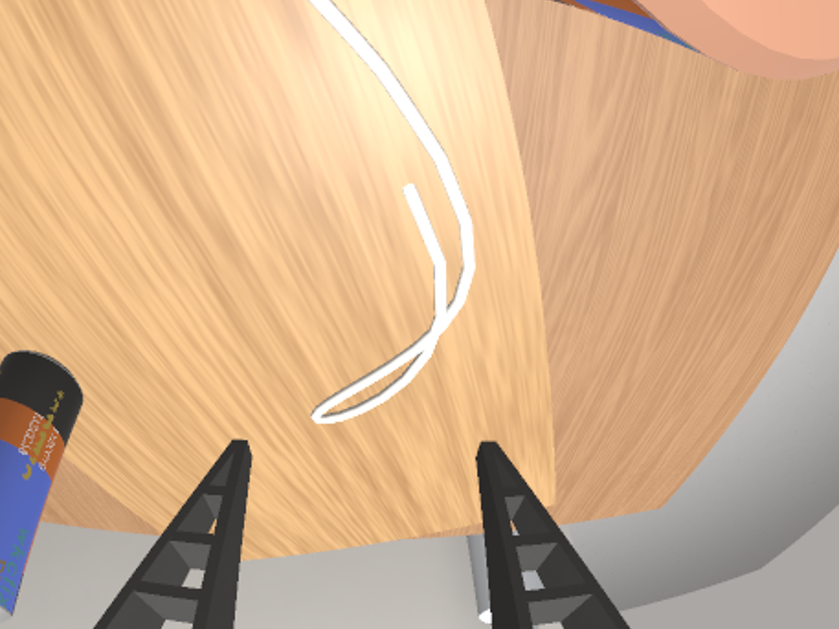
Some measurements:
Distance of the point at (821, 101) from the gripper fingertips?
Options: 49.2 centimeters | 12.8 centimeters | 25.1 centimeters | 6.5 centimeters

25.1 centimeters

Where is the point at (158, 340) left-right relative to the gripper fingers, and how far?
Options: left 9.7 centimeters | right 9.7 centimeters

left 9.7 centimeters

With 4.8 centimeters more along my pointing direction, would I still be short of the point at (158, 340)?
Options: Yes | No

Yes

